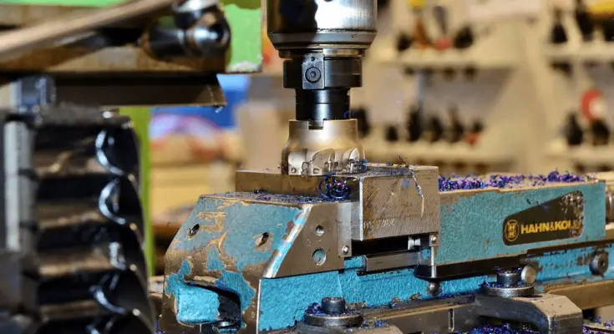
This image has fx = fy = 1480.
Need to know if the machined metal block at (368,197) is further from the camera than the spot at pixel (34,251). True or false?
True
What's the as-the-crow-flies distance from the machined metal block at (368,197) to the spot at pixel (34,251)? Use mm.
257 millimeters
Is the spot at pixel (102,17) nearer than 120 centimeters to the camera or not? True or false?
True
